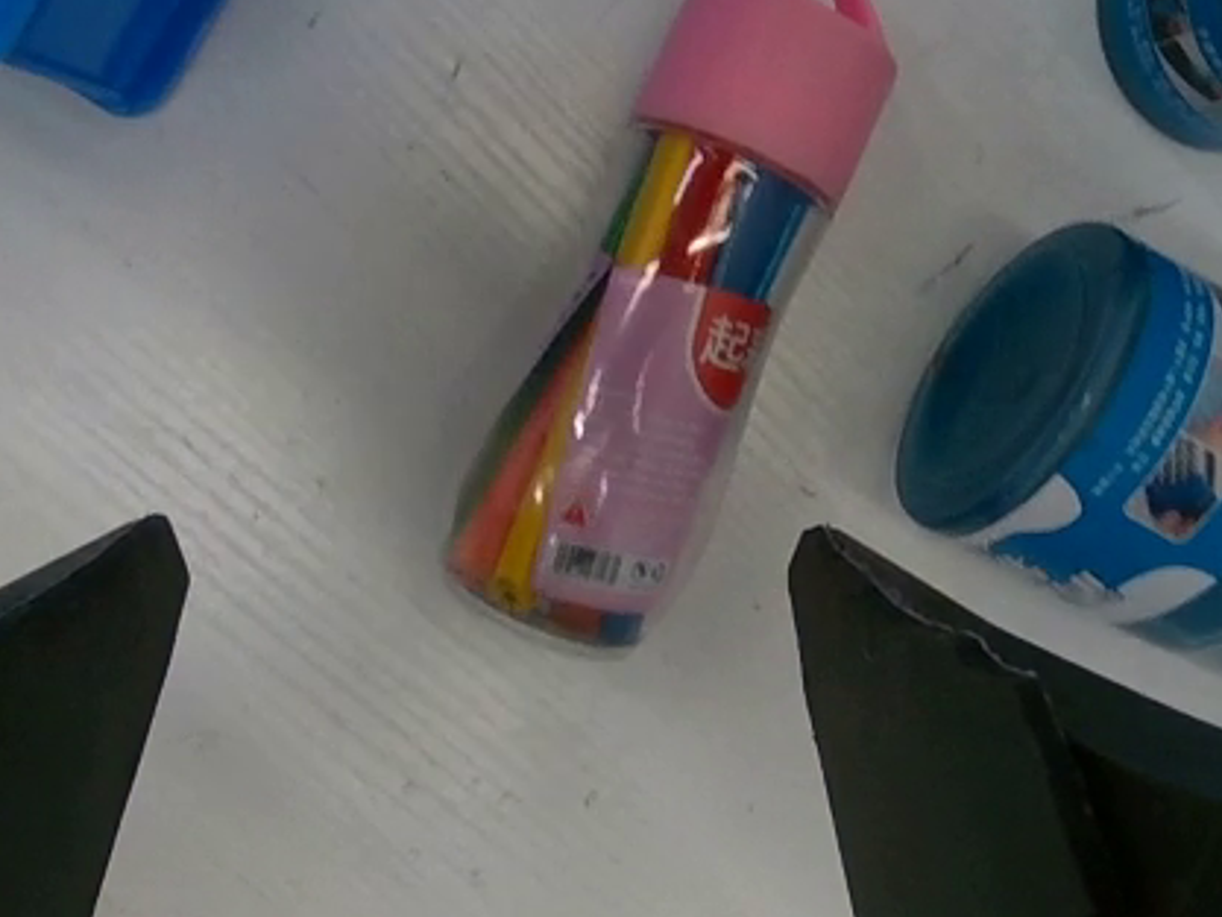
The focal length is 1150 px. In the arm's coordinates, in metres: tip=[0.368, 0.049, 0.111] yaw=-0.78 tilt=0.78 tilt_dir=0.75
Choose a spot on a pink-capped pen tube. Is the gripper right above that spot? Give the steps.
Pink-capped pen tube: pixel (663, 288)
Where the gripper would land: (482, 475)
Error right in the image: about 0.032 m
Error up in the image: about 0.034 m
Image right, in the arm's axes = (cos(yaw), sin(yaw)) = (cos(-0.78), sin(-0.78)) = (0.711, -0.703)
Image up, in the arm's axes = (-sin(yaw), cos(yaw)) = (0.703, 0.711)
Move = error right * image right + error up * image up = 0.032 * (0.711, -0.703) + 0.034 * (0.703, 0.711) = (0.047, 0.002) m
Goal = tip + move = (0.368, 0.049) + (0.047, 0.002) = (0.415, 0.051) m
Length of the move = sqrt(0.047^2 + 0.002^2) = 0.047 m
Lined up (within 0.02 m)? 0.047 >= 0.02, so no
